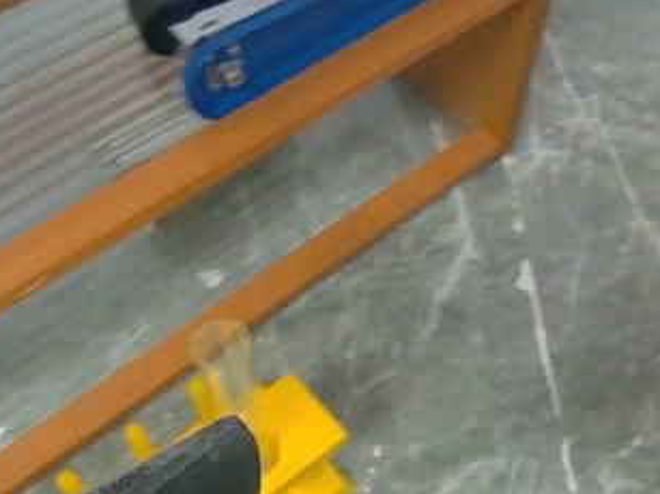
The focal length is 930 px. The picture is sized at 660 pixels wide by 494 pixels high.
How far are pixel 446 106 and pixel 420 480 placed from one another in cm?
23.7

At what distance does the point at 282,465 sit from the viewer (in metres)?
0.391

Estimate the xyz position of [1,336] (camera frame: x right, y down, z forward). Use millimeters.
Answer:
(-167, 48, 520)

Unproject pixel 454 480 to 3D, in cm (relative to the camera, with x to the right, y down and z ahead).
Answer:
(6.5, 12.2, 47.6)

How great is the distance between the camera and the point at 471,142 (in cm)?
55.8

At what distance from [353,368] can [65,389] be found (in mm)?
147

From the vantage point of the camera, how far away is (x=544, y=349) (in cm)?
51.4

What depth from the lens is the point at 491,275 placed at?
53.9 centimetres

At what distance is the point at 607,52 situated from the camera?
2.059 feet

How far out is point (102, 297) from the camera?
532mm

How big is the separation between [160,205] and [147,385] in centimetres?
14.0

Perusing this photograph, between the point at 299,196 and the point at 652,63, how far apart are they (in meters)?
0.263

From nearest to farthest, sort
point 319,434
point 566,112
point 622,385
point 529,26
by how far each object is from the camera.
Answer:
point 319,434
point 529,26
point 622,385
point 566,112

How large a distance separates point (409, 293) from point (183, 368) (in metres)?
0.131

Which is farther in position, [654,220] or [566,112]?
[566,112]

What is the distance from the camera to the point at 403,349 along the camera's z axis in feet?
1.692

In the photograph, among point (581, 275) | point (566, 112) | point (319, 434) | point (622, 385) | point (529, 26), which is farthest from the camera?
point (566, 112)

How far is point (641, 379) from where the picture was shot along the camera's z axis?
50.3 centimetres

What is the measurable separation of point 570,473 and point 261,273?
0.673 feet

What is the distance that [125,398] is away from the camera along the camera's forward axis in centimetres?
48.3

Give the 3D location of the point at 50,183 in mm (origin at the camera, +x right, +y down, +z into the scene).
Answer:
(-106, -23, 393)

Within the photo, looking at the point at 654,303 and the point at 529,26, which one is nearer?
the point at 529,26

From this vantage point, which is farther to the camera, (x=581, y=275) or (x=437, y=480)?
(x=581, y=275)
